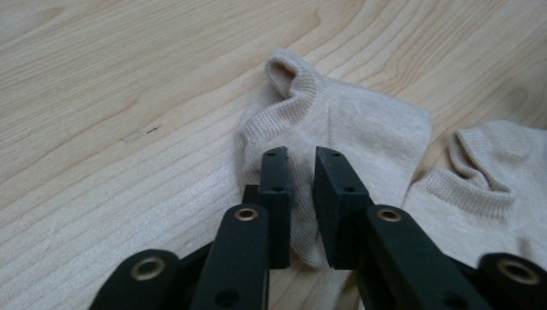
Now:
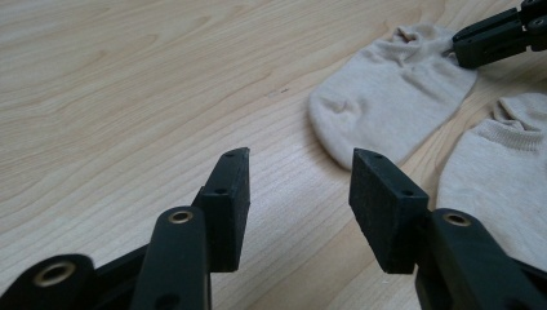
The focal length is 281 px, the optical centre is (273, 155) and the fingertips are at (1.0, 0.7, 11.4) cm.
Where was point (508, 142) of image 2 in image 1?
[467, 205]
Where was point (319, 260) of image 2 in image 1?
out of view
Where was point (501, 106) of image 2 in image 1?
[459, 143]
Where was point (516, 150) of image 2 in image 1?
[477, 216]
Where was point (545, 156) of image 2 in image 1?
[514, 226]
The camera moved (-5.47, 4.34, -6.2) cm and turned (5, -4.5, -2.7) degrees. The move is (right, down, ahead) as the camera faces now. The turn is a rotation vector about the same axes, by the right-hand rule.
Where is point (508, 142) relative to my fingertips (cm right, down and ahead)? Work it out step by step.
In image 1: (467, 205)
Lens distortion: small
With the camera's turn undone = (467, 205) rotated by (-5, 4.5, 2.7) degrees = (503, 245)
Disparity in y = 245 − 142 = 103 px
Pixels from centre = 245 − 155 = 90 px
Depth = (focal length × move down − pixels from centre × move ahead) / disparity = (281 × 4.34 − 90 × (-6.2)) / 103 = (1219.54 − (-558)) / 103 = 1777.54 / 103 = 17.3 cm
Right of the camera ≈ 14.7 cm
Down from the camera ≈ -0.8 cm
Offset = (right, down, depth) − fingertips = (14.7, -0.8, 17.3) − (1.0, 0.7, 11.4) = (13.7, -1.5, 5.9) cm
Would closing now pinch that exact spot? no
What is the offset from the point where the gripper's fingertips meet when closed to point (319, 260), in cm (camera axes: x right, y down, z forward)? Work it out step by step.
In image 1: out of view, so can't triangulate
Estimated depth ≈ 13.5 cm
Right of the camera = (x − centre x) × depth / focal length = (319 − 273) × 13.5 / 281 = 2.2 cm
Down from the camera = (y − centre y) × depth / focal length = (260 − 155) × 13.5 / 281 = 5.0 cm
Offset = (right, down, depth) − fingertips = (2.2, 5.0, 13.5) − (1.0, 0.7, 11.4) = (1.2, 4.3, 2.1) cm
Would closing now pinch that exact spot? no
